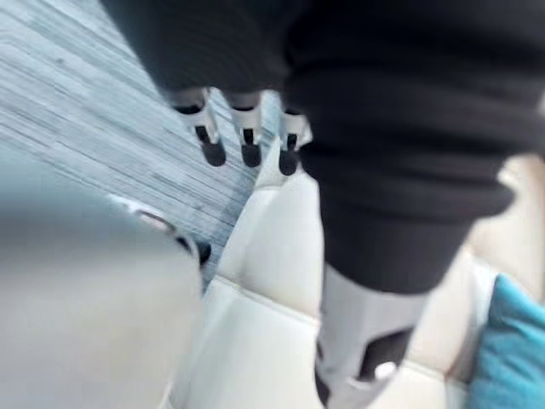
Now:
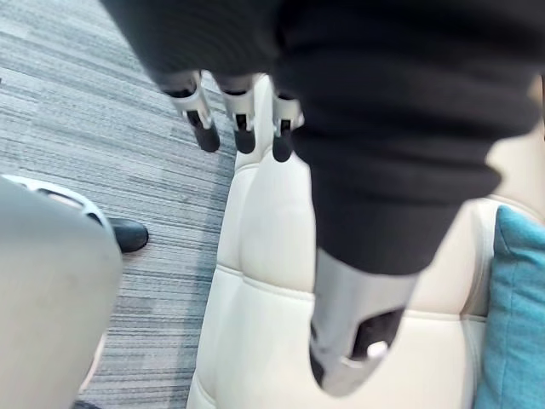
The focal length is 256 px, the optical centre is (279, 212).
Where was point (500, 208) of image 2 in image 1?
[498, 277]
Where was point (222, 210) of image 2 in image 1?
[231, 225]
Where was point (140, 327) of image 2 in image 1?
hidden
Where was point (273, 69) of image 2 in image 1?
on the gripper
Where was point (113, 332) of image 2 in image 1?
hidden
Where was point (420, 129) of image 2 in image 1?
on the gripper
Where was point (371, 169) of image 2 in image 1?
on the gripper
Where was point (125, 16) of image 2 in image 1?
on the gripper
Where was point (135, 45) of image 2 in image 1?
on the gripper
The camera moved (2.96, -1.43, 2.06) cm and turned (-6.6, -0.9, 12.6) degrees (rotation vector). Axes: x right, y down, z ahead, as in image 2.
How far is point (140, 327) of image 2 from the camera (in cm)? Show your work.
Match in image 1: hidden, so can't triangulate
Depth ≈ 53.7 cm
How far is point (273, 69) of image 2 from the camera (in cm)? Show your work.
Match in image 1: it moves with the camera, so can't triangulate
Depth ≈ 6.0 cm
